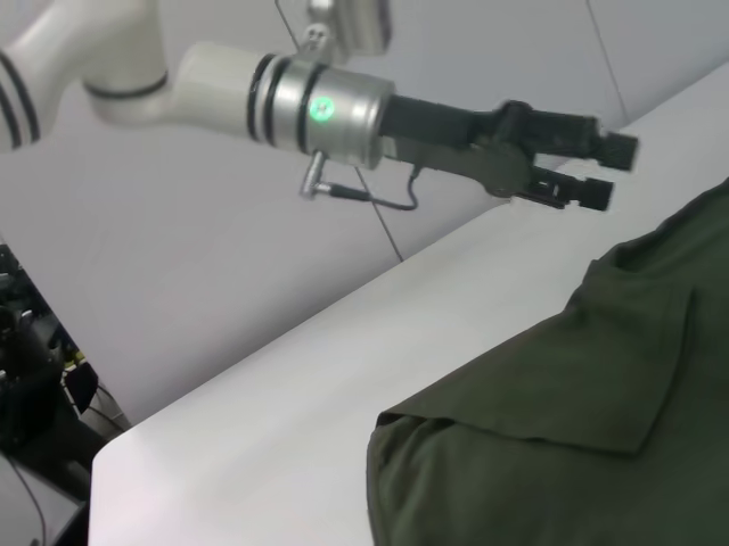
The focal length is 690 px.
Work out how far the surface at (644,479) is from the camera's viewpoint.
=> About 374 millimeters.
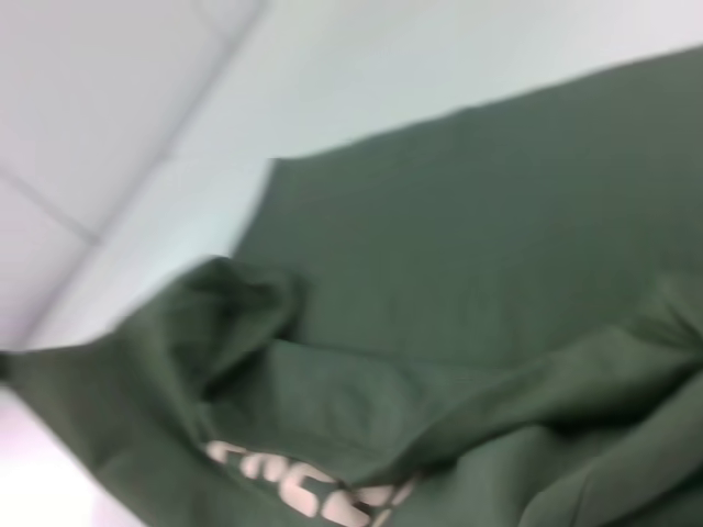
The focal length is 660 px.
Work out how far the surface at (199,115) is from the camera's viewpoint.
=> About 953 millimeters.
